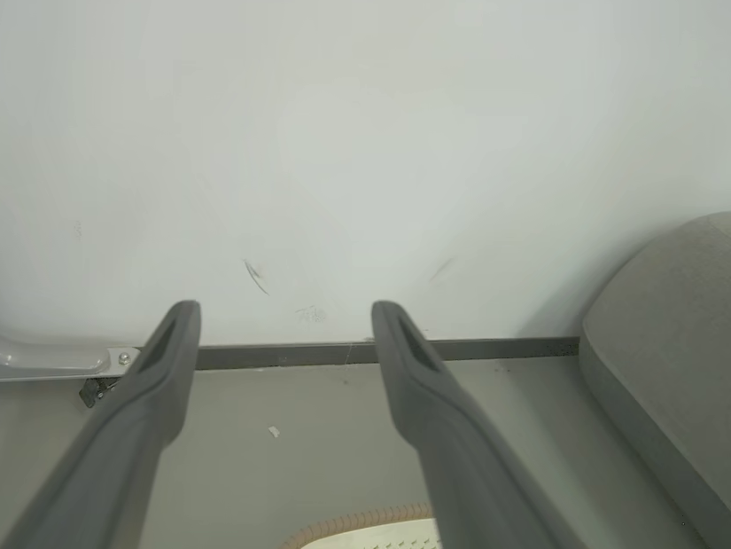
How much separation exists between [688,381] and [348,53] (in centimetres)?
53.3

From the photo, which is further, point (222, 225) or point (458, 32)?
point (222, 225)

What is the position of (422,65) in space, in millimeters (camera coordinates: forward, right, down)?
(434, 56, -206)

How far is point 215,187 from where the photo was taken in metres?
0.454

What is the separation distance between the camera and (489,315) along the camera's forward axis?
71.6 centimetres

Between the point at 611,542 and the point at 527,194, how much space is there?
43.5cm

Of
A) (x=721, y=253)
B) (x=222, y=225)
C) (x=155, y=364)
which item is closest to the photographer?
(x=155, y=364)

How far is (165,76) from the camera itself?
37.1cm

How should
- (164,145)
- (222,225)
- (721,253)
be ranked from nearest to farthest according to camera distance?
(164,145) → (222,225) → (721,253)

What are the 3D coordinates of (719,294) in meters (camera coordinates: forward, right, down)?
(0.537, 0.389, 0.021)

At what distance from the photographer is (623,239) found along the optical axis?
671mm

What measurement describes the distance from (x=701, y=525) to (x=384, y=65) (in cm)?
64.7

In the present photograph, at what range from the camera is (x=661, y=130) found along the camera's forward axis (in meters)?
0.561

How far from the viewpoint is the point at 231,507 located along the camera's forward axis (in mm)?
488

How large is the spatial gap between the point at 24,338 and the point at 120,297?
0.142m

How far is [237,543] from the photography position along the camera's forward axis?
462 mm

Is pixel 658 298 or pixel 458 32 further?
pixel 658 298

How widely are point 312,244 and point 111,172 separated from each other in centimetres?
24.1

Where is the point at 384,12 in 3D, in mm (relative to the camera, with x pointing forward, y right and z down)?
(394, 19, -238)

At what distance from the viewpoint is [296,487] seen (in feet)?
1.726

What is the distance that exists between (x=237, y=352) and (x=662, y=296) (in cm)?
55.4

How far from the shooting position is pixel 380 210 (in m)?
0.533

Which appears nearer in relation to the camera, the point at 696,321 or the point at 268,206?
the point at 268,206
